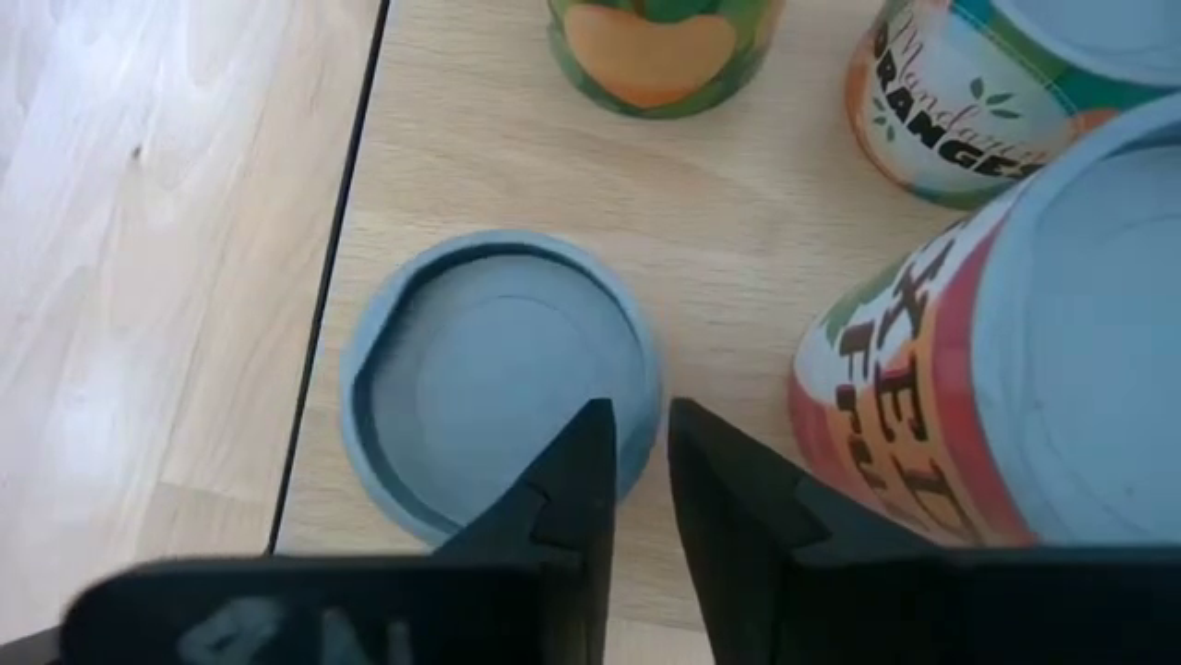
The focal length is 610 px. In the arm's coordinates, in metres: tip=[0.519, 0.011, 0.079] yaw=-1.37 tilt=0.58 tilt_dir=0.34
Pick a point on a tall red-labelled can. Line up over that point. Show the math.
Tall red-labelled can: at (977, 386)
Spot straight below the gripper: (646, 437)
Gap right in the image ~ 0.035 m
Gap up in the image ~ 0.003 m
Image right, in the arm's axes = (cos(yaw), sin(yaw)) = (cos(-1.37), sin(-1.37)) = (0.199, -0.980)
Image up, in the arm's axes = (-sin(yaw), cos(yaw)) = (0.980, 0.199)
Move = gap right * image right + gap up * image up = 0.035 * (0.199, -0.980) + 0.003 * (0.980, 0.199) = (0.010, -0.034) m
Goal = tip + move = (0.519, 0.011) + (0.010, -0.034) = (0.529, -0.023) m
Distance to move = sqrt(0.010**2 + (-0.034)**2) = 0.035 m
Lined up before the move (within 0.02 m)? 0.035 >= 0.02, so no
